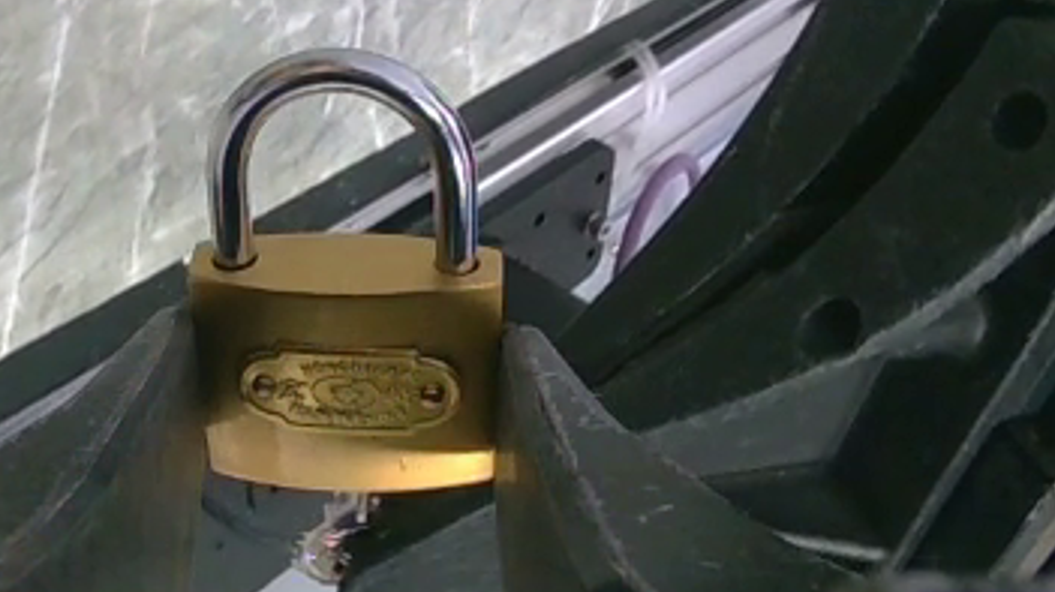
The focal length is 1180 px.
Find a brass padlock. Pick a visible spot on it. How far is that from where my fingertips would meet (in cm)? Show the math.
Where the fingertips would meet: pixel (361, 346), depth ≈ 14.9 cm
Brass padlock: pixel (347, 347), depth ≈ 13.7 cm
Forward = object depth - fingertip depth = 13.7 - 14.9 = -1.2 cm
Right of the fingertips ≈ -0.1 cm
Down from the fingertips ≈ -0.1 cm
Total distance = √(forward² + right² + down²) = √((-1.2)² + (-0.1)² + (-0.1)²) = 1.2 cm
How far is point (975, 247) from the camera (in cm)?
13.8
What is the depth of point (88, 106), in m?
0.295
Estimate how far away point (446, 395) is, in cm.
13.9
